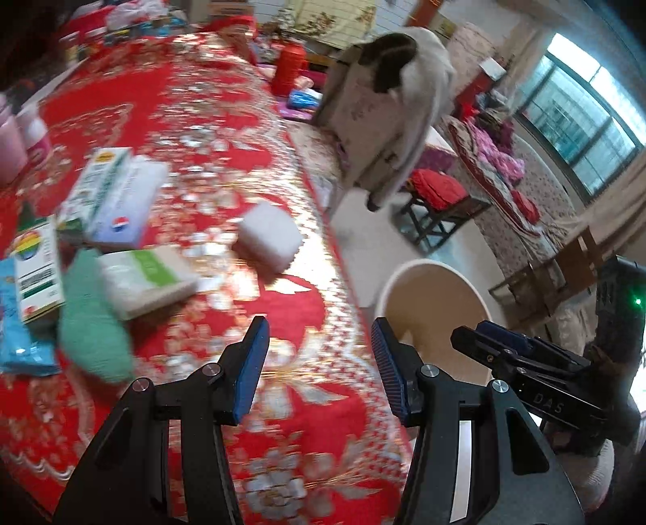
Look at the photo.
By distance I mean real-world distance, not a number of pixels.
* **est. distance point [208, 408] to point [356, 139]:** 33.9 in
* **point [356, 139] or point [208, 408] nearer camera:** Point [208, 408]
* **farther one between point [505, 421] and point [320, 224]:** Point [320, 224]
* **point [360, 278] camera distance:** 47.8 in
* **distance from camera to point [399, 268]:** 13.5 in
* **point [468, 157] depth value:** 72.9 in
